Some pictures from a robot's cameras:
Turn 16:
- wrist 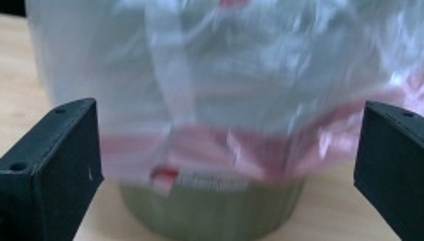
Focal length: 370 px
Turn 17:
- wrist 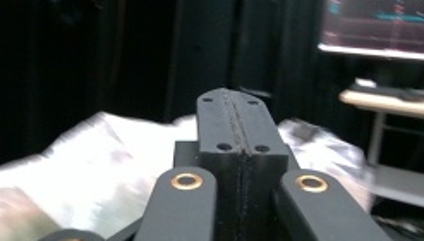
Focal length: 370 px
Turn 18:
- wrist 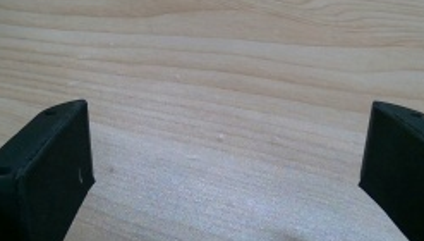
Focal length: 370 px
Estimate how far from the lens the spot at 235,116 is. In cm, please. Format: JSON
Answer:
{"estimate_cm": 15.0}
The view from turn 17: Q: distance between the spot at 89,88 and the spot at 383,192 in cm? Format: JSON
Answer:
{"estimate_cm": 137.5}
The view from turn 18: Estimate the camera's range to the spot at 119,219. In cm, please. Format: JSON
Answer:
{"estimate_cm": 12.2}
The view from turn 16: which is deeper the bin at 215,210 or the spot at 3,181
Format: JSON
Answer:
{"estimate": "bin at 215,210"}
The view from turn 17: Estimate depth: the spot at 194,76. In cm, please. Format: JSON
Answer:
{"estimate_cm": 163.8}
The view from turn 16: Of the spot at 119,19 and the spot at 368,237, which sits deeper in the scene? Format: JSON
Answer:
{"estimate": "spot at 368,237"}
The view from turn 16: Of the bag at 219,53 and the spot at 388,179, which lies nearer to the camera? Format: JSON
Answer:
{"estimate": "spot at 388,179"}
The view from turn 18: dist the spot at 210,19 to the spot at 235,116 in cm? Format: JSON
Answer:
{"estimate_cm": 5.9}
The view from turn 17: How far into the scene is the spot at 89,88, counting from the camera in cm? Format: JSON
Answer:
{"estimate_cm": 153.5}
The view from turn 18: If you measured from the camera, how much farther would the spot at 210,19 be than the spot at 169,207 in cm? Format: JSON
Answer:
{"estimate_cm": 5.7}
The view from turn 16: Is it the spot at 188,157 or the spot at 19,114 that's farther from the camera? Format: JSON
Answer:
{"estimate": "spot at 19,114"}
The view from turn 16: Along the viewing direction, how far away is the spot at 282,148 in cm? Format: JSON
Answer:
{"estimate_cm": 18.5}
